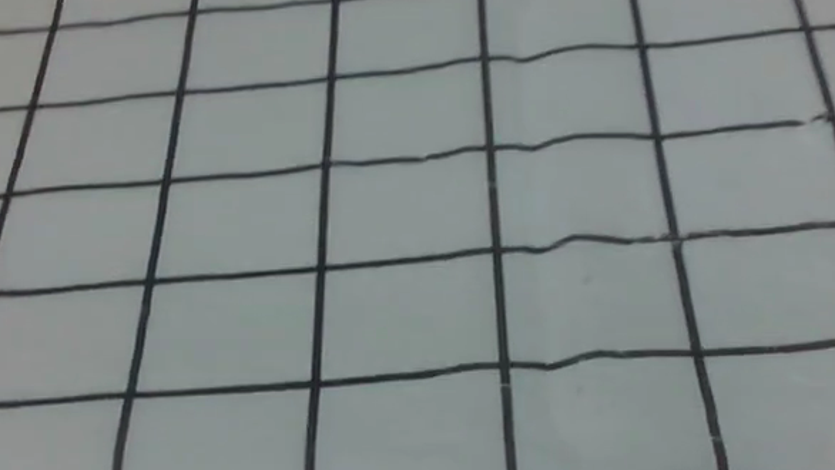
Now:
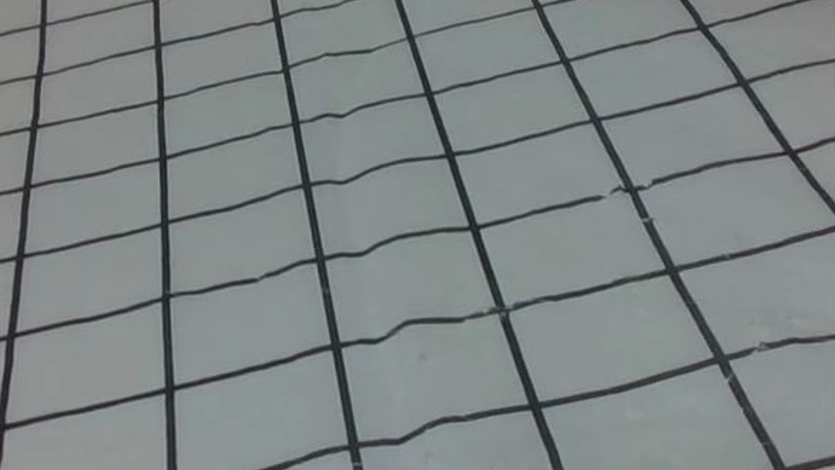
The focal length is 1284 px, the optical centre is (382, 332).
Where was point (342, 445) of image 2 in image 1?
[492, 362]
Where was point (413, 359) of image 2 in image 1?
[576, 280]
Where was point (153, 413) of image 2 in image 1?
[301, 292]
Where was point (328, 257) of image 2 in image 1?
[498, 146]
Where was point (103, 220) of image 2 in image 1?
[268, 64]
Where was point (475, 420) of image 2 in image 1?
[632, 359]
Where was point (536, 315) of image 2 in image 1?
[711, 250]
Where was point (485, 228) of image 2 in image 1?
[668, 140]
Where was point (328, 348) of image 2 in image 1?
[488, 251]
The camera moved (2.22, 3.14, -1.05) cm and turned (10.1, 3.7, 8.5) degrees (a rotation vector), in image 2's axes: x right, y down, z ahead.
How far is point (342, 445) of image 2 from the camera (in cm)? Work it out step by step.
Same point in image 1: (492, 362)
Lens distortion: small
Corrected for the turn = (492, 362) rotated by (-10.1, -3.7, -8.5) degrees = (430, 580)
Shift in y = 580 - 445 = 135 px
Pixels from centre = 580 - 332 = 248 px
Depth = (focal length * move down - pixels from centre * move ahead) / shift = (1284 * 3.14 - 248 * (-1.05)) / 135 = (4031.76 - (-260.4)) / 135 = 4292.16 / 135 = 31.8 cm
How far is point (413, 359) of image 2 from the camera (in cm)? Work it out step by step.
Same point in image 1: (576, 280)
Lens distortion: small
Corrected for the turn = (576, 280) rotated by (-10.1, -3.7, -8.5) degrees = (500, 484)
Shift in y = 484 - 359 = 125 px
Pixels from centre = 484 - 332 = 152 px
Depth = (focal length * move down - pixels from centre * move ahead) / shift = (1284 * 3.14 - 152 * (-1.05)) / 125 = (4031.76 - (-159.6)) / 125 = 4191.36 / 125 = 33.5 cm
